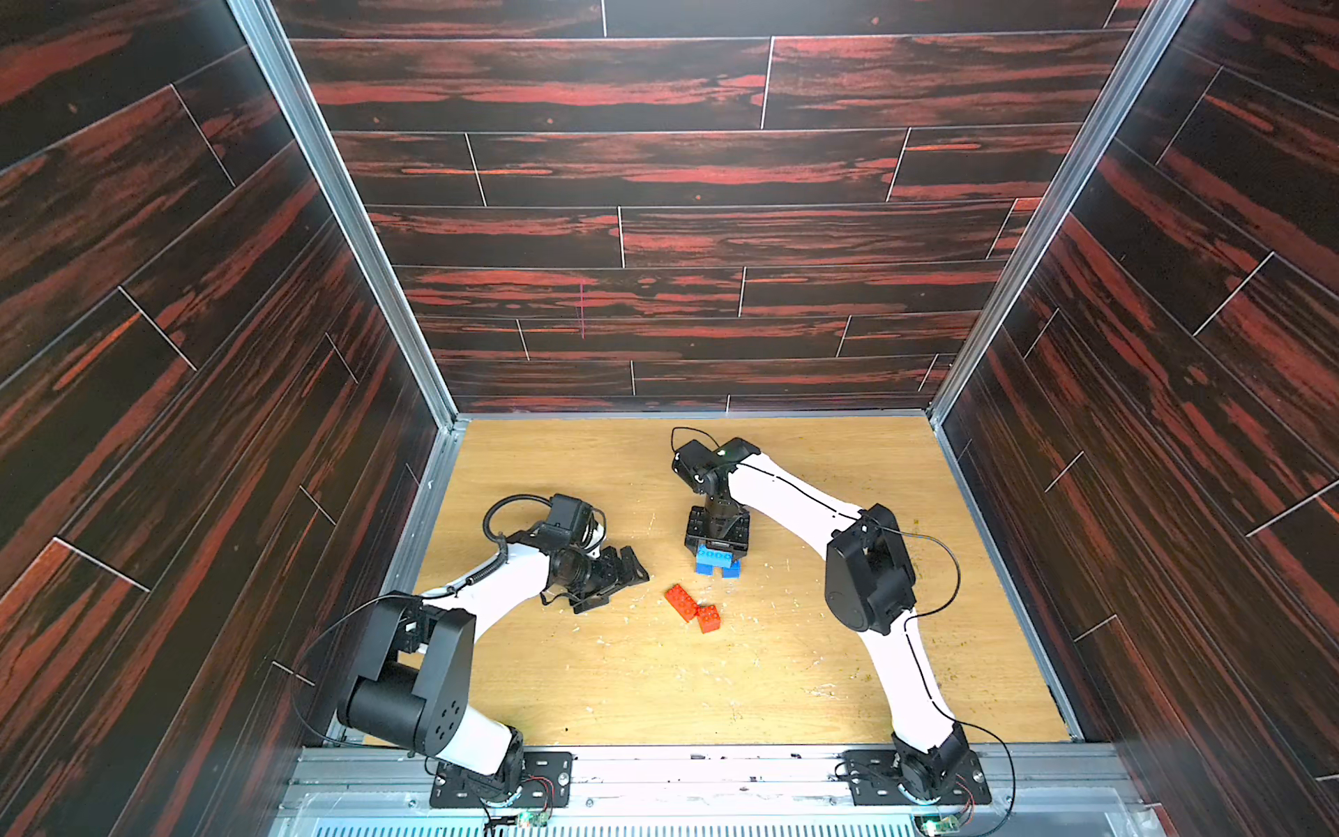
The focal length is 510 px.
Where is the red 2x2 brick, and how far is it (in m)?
(710, 619), 0.874 m
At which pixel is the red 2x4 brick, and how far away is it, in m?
(684, 605), 0.910 m
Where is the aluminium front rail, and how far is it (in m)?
(768, 790), 0.748 m
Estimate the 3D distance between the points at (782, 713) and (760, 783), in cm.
10.5
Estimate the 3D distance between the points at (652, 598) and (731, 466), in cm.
36.3
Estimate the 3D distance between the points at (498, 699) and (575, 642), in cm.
14.9
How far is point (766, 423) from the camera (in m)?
1.225
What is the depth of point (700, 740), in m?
0.792
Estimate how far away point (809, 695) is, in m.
0.836
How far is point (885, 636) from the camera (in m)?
0.594
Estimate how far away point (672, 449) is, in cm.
81.6
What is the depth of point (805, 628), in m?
0.902
